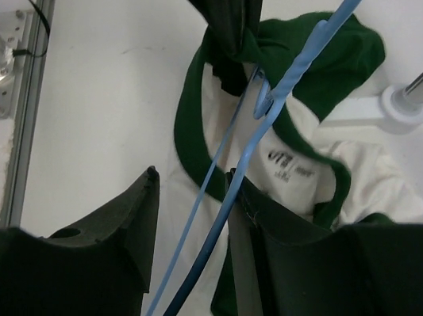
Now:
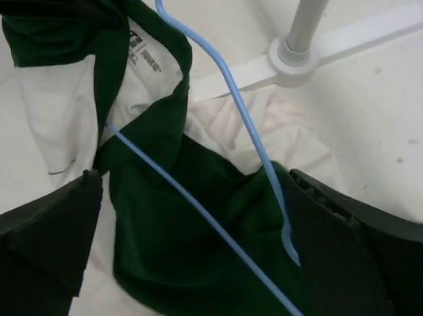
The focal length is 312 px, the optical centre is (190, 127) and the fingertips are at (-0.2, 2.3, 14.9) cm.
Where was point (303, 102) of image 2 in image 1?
[402, 150]
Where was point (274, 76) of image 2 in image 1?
[382, 118]
